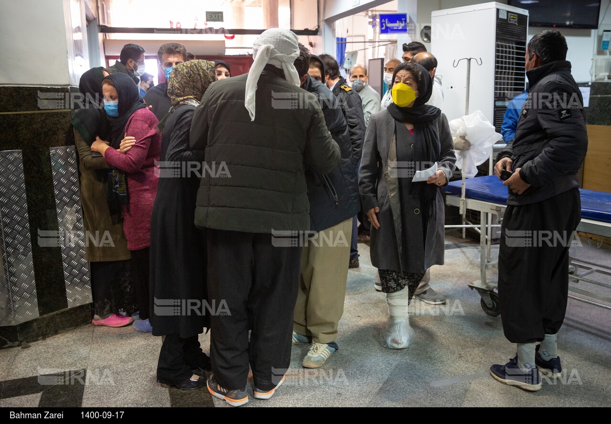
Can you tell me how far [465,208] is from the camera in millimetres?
3148

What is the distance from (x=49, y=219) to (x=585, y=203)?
300cm

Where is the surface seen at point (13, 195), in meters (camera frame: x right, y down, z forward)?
(-1.61, -0.09, 2.80)

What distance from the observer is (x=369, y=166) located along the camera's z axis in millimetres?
2758

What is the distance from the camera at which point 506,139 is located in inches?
149

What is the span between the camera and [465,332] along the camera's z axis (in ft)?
9.78

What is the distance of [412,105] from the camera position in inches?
105

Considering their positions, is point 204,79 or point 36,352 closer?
point 204,79

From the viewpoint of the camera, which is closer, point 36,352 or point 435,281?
point 36,352

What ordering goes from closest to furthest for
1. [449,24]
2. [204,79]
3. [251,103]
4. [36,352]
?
1. [251,103]
2. [204,79]
3. [36,352]
4. [449,24]

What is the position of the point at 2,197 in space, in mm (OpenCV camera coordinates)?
(-1651, -79, 2768)

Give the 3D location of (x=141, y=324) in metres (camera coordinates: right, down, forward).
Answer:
(-1.00, 0.68, 3.09)

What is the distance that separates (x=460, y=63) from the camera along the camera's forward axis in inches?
198

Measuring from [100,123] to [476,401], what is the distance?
2502 mm

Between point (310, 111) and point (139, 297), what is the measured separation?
1.69 meters

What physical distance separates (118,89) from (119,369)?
1515 millimetres

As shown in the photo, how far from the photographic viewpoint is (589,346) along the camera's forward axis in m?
2.79

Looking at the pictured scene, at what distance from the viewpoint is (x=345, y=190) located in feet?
8.45

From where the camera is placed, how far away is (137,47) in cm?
396

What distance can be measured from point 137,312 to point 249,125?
1.83 metres

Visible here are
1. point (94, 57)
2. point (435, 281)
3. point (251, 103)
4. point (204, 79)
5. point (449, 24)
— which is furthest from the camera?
point (94, 57)

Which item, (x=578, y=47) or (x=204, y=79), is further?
(x=578, y=47)

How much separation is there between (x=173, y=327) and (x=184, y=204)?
0.56 metres
